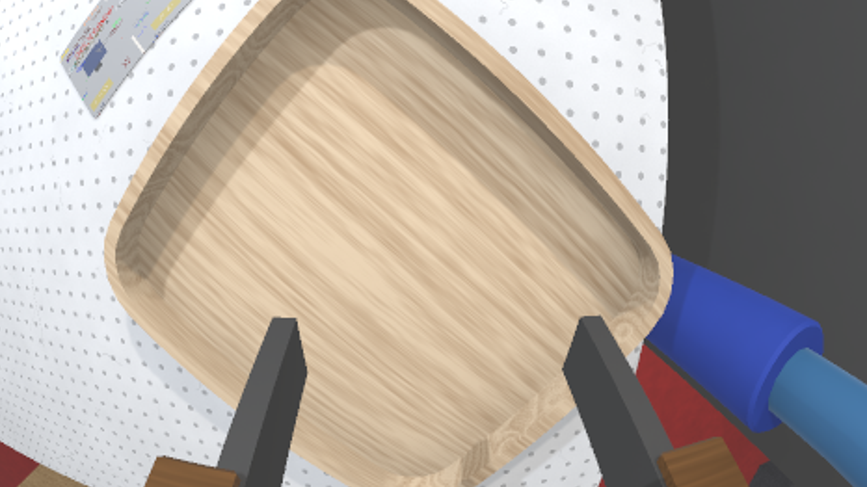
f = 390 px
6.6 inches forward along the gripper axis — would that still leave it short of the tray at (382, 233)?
no
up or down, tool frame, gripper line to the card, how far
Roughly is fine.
4 inches up
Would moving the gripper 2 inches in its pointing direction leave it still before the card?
yes
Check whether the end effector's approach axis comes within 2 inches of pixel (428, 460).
no
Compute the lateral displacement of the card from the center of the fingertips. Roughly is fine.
6 inches to the left
